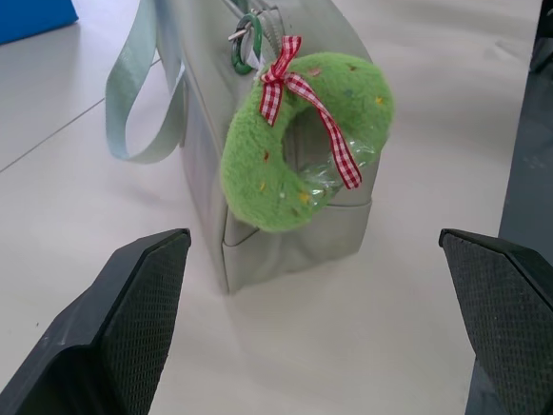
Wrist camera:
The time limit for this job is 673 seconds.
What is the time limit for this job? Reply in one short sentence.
The time limit is 673 seconds.

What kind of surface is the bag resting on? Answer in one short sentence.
It is on a smooth white surface.

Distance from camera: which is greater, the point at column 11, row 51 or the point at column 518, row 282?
The point at column 11, row 51 is more distant.

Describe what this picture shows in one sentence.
A fuzzy wreath-shaped charm with a checked ribbon hangs from a pale bag, with two dark gripper fingers at the lower edges of the view.

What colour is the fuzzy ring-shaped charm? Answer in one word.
Green

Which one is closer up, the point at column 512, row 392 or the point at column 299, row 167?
Going with the point at column 512, row 392.

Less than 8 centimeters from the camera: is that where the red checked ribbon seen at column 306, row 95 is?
No

